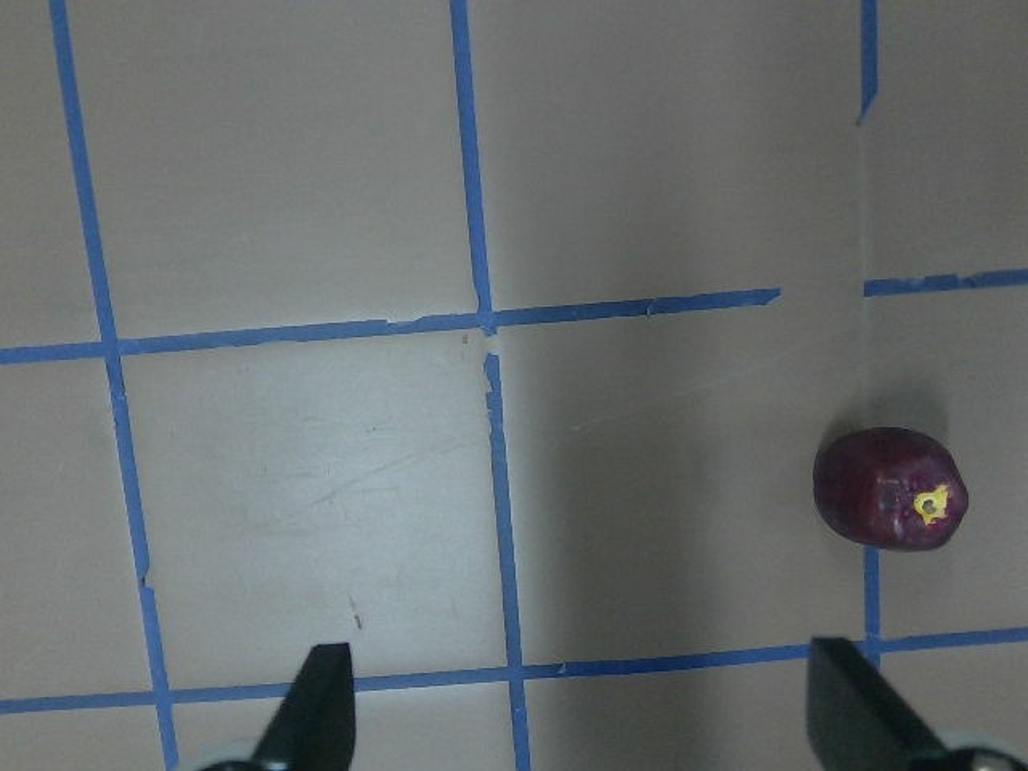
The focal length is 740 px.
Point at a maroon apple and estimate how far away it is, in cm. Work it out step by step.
Location: (890, 490)
Edge pixels: (890, 428), (890, 548)
Size in pixels = 548 − 428 = 120 px
Physical size ≈ 7.1 cm
Distance from the camera = focal length × physical size / size in pixels = 740 × 7.1 / 120 = 43.8 cm
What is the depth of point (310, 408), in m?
0.478
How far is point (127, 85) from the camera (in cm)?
45.0
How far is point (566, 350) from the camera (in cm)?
47.3
